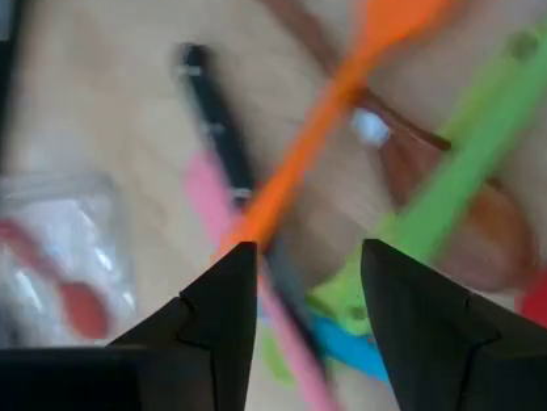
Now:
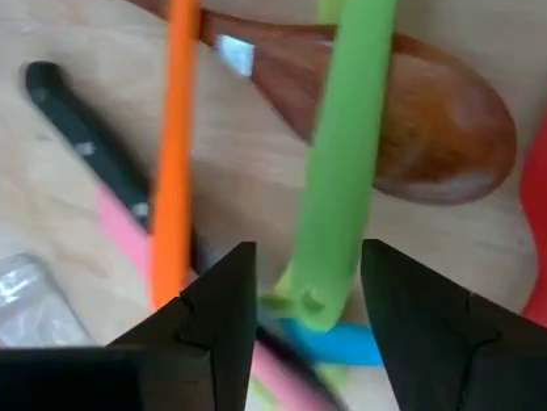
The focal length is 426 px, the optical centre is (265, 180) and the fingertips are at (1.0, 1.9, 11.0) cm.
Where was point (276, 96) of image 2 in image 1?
[389, 169]
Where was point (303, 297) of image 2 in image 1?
[353, 309]
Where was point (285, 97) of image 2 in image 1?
[394, 173]
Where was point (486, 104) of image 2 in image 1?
[522, 239]
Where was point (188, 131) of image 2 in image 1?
[310, 161]
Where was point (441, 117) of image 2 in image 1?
[494, 233]
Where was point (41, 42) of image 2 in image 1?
[206, 33]
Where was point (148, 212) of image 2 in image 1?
[249, 197]
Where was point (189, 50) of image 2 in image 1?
[339, 110]
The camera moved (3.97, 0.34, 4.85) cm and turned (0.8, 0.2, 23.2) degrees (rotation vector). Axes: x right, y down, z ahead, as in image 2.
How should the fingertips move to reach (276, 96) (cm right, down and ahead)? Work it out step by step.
Same point in image 1: (389, 169)
Lens distortion: small
Without the rotation = (389, 169) rotated by (-0.8, -0.2, -23.2) degrees = (374, 127)
Disparity in x = 374 - 276 = 98 px
Pixels from centre = 374 - 265 = 109 px
Depth = (focal length * move right - pixels from centre * move ahead) / disparity = (426 * 3.97 - 109 * 4.85) / 98 = (1691.22 - 528.65) / 98 = 1162.57 / 98 = 11.9 cm
Right of the camera = (x - centre x) * depth / focal length = (276 - 265) * 11.9 / 426 = 0.3 cm
Down from the camera = (y - centre y) * depth / focal length = (96 - 180) * 11.9 / 426 = -2.3 cm
From the fingertips = (right, down, depth) - fingertips = (0.3, -2.3, 11.9) - (1.0, 1.9, 11.0) = (-0.7, -4.2, 0.9) cm
Between the fingers? no
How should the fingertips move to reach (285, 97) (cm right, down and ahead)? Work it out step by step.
Same point in image 1: (394, 173)
Lens distortion: small
Without the rotation = (394, 173) rotated by (-0.8, -0.2, -23.2) degrees = (380, 129)
Disparity in x = 380 - 285 = 95 px
Pixels from centre = 380 - 265 = 115 px
Depth = (focal length * move right - pixels from centre * move ahead) / disparity = (426 * 3.97 - 115 * 4.85) / 95 = (1691.22 - 557.75) / 95 = 1133.47 / 95 = 11.9 cm
Right of the camera = (x - centre x) * depth / focal length = (285 - 265) * 11.9 / 426 = 0.6 cm
Down from the camera = (y - centre y) * depth / focal length = (97 - 180) * 11.9 / 426 = -2.3 cm
From the fingertips = (right, down, depth) - fingertips = (0.6, -2.3, 11.9) - (1.0, 1.9, 11.0) = (-0.4, -4.2, 0.9) cm
Between the fingers? no
